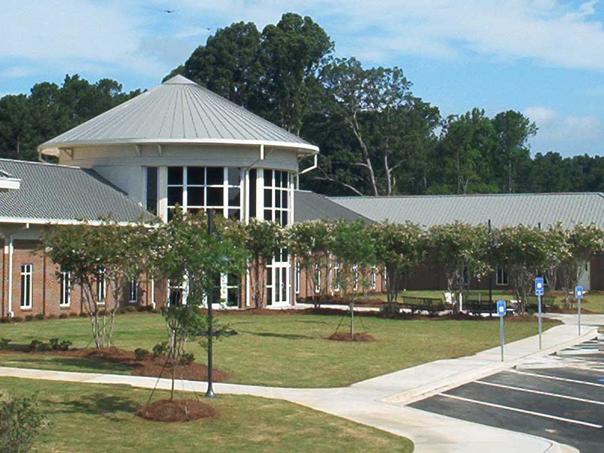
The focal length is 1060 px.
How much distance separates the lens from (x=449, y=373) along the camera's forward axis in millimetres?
26606

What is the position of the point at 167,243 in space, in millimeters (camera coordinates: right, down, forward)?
(-2943, 370, 23187)

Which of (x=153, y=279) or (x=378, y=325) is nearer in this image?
(x=153, y=279)

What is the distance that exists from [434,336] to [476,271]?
9.11 meters

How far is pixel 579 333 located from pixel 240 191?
703 inches

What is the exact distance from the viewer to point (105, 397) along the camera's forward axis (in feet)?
66.2

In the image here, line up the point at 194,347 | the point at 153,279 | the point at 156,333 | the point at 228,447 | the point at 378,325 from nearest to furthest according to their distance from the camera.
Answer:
the point at 228,447
the point at 153,279
the point at 194,347
the point at 156,333
the point at 378,325

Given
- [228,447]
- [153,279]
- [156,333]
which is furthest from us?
[156,333]

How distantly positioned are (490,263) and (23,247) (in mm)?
19639

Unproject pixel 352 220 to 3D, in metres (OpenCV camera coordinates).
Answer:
(3.20, -0.39, 68.15)

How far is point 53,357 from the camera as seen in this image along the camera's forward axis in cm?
2620

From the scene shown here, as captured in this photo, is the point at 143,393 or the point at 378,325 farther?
the point at 378,325

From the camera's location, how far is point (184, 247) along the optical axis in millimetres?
20713

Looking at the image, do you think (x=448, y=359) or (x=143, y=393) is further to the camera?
(x=448, y=359)

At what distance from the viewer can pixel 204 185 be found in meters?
49.1

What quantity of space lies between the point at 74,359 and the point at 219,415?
7923mm

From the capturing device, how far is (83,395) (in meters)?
20.4

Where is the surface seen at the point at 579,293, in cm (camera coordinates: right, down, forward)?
(944, 229, 3676)

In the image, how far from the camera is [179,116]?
1997 inches

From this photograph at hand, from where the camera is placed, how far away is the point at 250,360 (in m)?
28.0

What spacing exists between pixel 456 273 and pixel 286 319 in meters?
8.93

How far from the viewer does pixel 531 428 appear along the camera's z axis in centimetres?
1946

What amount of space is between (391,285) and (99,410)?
31.6 m
